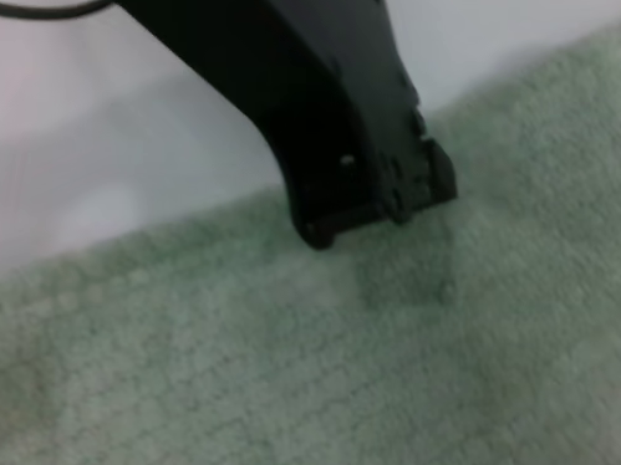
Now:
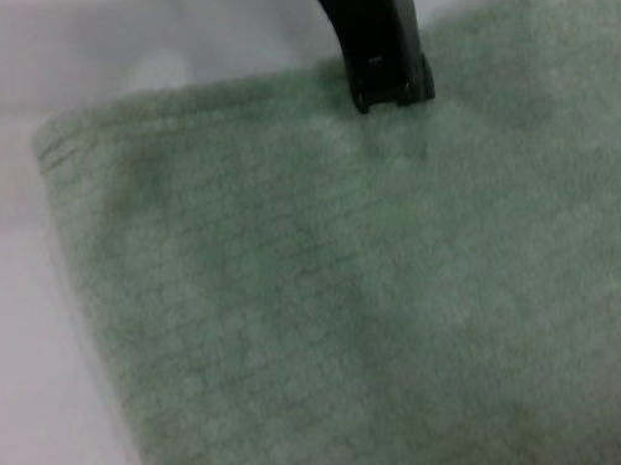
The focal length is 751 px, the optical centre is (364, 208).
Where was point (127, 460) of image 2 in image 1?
out of view
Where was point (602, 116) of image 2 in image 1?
out of view
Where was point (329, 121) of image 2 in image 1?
[300, 263]
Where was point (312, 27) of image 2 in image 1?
hidden
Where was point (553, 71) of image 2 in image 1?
out of view
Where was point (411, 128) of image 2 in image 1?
[420, 260]
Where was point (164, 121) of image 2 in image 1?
[56, 299]
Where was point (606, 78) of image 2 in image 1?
out of view
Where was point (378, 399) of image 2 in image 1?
out of view
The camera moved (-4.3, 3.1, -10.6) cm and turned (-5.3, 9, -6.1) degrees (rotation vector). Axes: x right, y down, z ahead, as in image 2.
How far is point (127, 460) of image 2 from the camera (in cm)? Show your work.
Match in image 1: out of view, so can't triangulate
Estimated depth ≈ 26.5 cm
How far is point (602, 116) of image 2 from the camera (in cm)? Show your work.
Match in image 1: out of view, so can't triangulate
Estimated depth ≈ 38.2 cm
